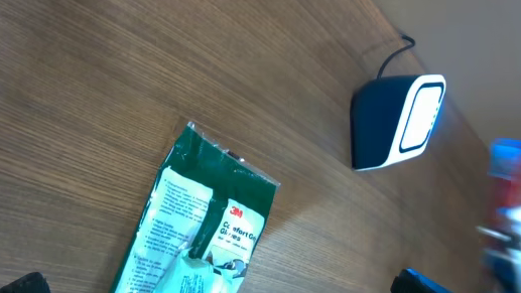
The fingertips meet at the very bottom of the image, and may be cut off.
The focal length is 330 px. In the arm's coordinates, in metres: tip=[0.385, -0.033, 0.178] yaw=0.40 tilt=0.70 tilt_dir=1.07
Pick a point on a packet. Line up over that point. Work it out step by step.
Packet: pixel (202, 224)
Spot straight below the gripper: (84, 207)
Gap right in the image ≈ 0.099 m
Gap up in the image ≈ -0.020 m
Image right, in the arm's axes = (cos(yaw), sin(yaw)) = (cos(0.40), sin(0.40)) = (0.921, 0.389)
Image up, in the arm's axes = (-sin(yaw), cos(yaw)) = (-0.389, 0.921)
Move = gap right × image right + gap up × image up = 0.099 × (0.921, 0.389) + (-0.020) × (-0.389, 0.921) = (0.099, 0.020) m
Goal = tip + move = (0.385, -0.033) + (0.099, 0.020) = (0.484, -0.013) m
Distance to move = √(0.099² + 0.020²) = 0.101 m
Lined up already (within 0.02 m)? 0.101 ≥ 0.02, so no
